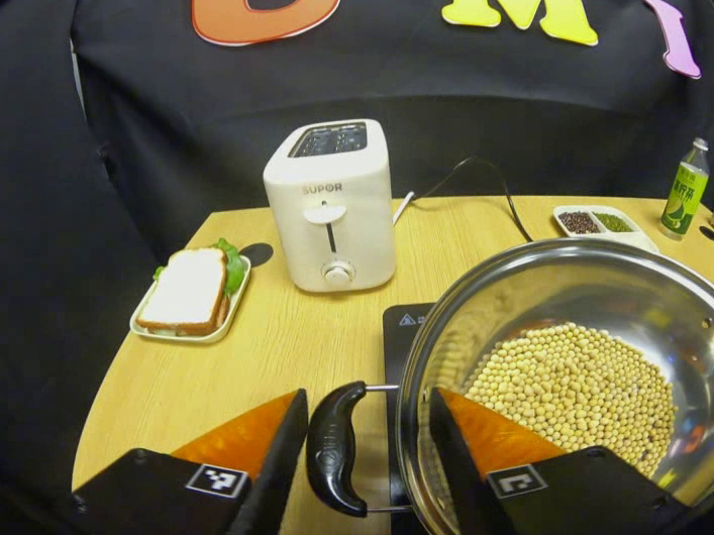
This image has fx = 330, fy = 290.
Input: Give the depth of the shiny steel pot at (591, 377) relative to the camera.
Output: I'd estimate 6.8 inches.
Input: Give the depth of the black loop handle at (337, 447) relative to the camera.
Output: I'd estimate 4.4 inches.
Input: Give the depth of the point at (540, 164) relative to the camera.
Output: I'd estimate 21.2 inches.
